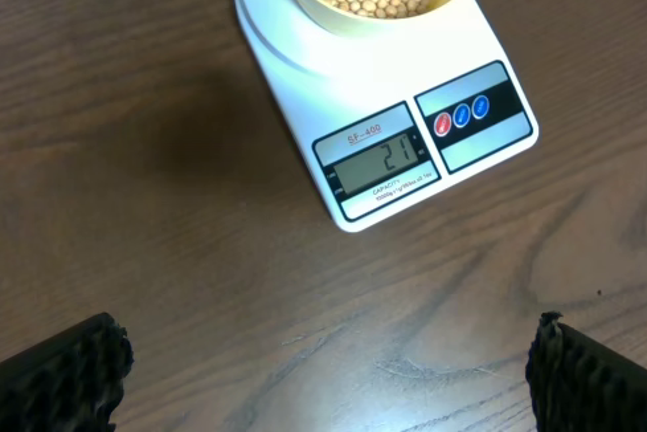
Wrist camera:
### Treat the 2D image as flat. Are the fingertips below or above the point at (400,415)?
Above

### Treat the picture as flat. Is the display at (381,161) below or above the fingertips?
Above

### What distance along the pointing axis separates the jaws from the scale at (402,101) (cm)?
20.2 centimeters

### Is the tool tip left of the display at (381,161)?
Yep

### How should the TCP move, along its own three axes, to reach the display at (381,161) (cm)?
3.0 centimeters right, then 2.8 centimeters down, then 18.2 centimeters forward

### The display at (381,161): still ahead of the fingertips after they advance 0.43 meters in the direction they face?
Nope

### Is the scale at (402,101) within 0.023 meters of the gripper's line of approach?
Nope

